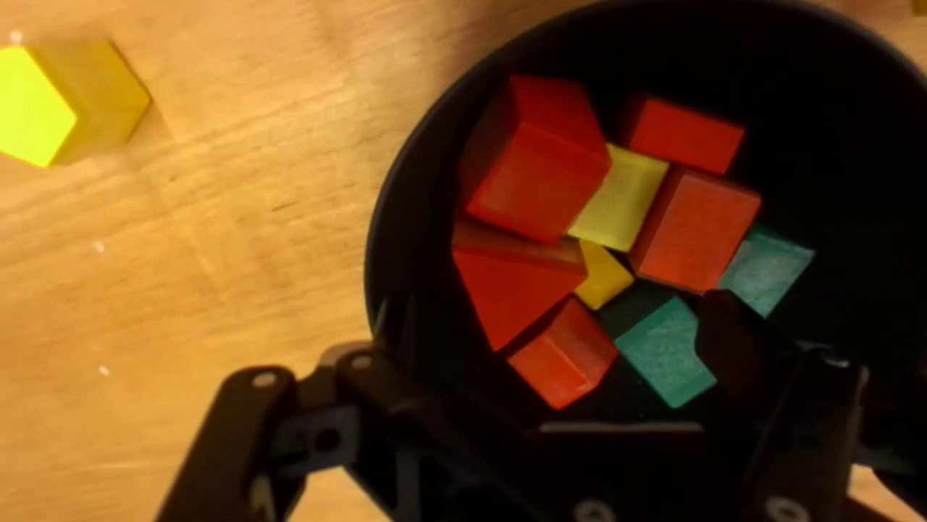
Shifting the yellow cube at (75,100) onto where the large red block at (536,162) is means going, along the camera's axes, 0.152 metres to the right, 0.026 metres down and 0.026 metres back.
In this photo, the way the yellow cube at (75,100) must go, left or right, to reach the green block at (655,345) is right.
the on-screen vertical direction for getting the large red block at (536,162) to the green block at (655,345) is down
